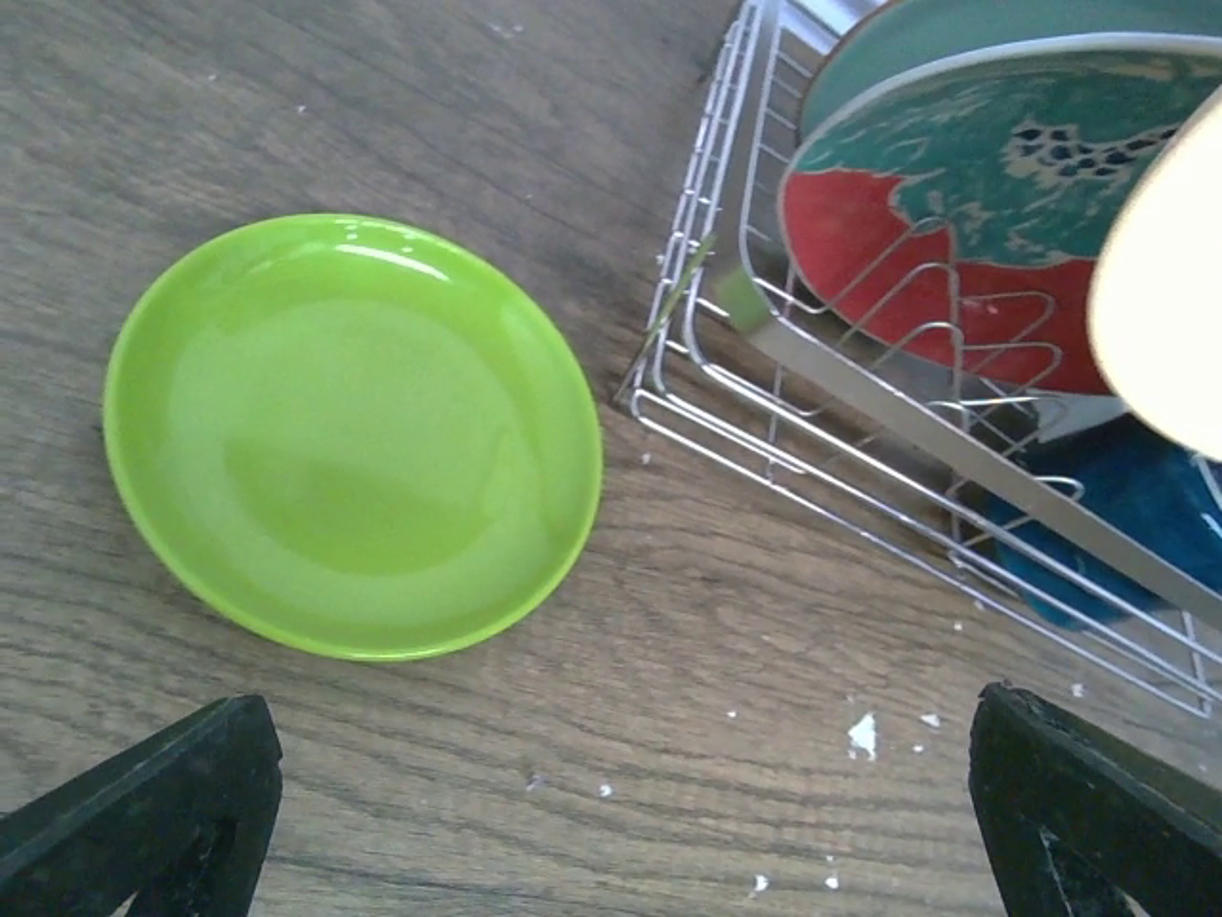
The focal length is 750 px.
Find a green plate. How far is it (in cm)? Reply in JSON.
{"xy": [354, 430], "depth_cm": 24.7}
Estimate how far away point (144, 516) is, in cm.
19.0
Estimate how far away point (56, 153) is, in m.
0.233
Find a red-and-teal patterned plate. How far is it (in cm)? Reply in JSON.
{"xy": [976, 213], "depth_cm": 29.4}
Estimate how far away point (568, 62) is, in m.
0.373
